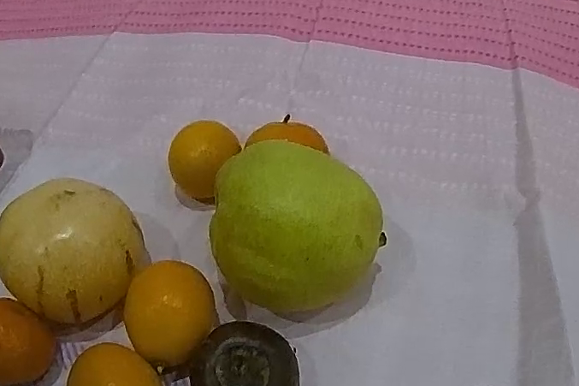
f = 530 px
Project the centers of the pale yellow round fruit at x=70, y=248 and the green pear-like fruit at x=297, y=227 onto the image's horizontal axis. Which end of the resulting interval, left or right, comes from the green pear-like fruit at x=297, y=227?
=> right
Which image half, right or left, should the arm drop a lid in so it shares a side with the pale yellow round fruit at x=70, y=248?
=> left
